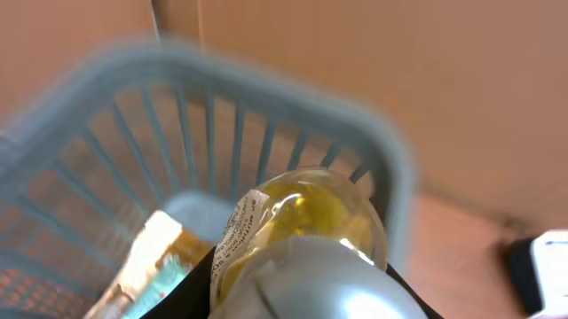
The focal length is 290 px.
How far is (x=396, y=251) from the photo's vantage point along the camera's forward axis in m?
0.192

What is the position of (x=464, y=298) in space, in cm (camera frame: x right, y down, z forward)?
(29.4, 22.6, 46.7)

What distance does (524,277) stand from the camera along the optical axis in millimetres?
465

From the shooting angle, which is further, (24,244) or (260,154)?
(260,154)

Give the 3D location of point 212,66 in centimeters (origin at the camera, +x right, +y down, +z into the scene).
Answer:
(-6.7, -8.7, 26.6)

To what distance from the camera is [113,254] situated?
1.154ft

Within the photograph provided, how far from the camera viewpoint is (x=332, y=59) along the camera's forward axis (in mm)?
439

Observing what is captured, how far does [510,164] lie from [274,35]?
43.1 centimetres

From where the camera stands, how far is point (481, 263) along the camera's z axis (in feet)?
1.655

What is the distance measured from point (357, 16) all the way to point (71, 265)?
438mm

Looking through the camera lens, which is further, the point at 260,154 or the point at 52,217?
the point at 260,154

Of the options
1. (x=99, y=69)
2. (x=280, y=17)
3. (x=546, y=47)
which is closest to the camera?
(x=99, y=69)

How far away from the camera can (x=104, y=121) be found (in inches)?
10.62

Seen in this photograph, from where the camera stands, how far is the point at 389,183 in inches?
9.18

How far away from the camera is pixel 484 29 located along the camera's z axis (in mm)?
330

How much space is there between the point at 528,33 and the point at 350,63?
207 millimetres

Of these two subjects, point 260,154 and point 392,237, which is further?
point 260,154

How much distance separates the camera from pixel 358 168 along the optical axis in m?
0.284

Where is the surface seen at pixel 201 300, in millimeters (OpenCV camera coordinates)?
(-18, 29, 60)

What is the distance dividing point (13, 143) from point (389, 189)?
0.277 meters

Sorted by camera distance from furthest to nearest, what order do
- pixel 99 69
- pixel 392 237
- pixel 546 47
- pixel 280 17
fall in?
1. pixel 280 17
2. pixel 546 47
3. pixel 99 69
4. pixel 392 237

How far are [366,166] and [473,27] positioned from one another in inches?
8.79

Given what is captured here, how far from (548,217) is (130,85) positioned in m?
0.701
